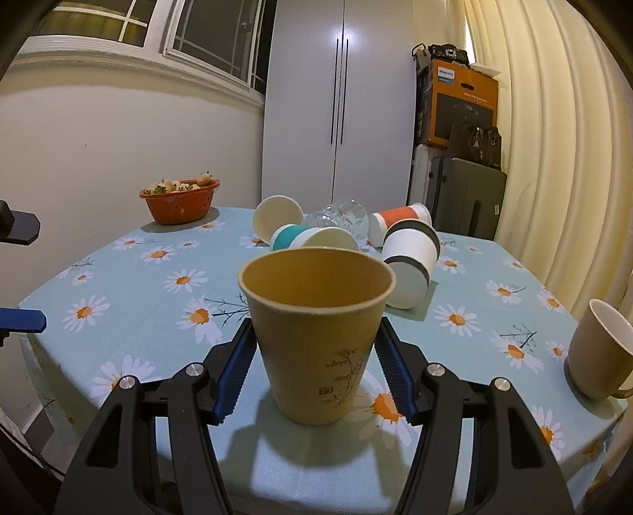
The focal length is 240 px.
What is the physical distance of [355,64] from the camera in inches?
46.43

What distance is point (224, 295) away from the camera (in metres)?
0.236

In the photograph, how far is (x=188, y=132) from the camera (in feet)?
2.680

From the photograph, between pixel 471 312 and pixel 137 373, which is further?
pixel 471 312

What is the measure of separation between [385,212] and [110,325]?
15.51 inches

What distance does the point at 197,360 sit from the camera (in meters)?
0.157

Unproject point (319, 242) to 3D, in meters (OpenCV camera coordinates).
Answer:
(0.005, -0.018, 0.210)

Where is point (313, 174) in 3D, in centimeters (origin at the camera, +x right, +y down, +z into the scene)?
(-0.1, -59.8, 155.9)

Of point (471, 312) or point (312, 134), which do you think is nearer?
point (471, 312)

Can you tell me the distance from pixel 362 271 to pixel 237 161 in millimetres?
1422

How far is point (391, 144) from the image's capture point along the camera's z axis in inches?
54.45

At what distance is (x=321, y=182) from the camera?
5.174ft

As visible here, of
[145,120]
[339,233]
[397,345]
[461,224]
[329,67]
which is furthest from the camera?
[329,67]

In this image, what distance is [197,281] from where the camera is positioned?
256 millimetres

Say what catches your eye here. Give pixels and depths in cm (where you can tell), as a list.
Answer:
- beige mug (599, 355)
- cup (317, 337): 8.4 cm

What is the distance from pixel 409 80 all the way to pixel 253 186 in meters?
1.308

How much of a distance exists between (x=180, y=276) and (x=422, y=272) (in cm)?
26.6

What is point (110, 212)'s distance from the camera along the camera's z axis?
20.88 inches
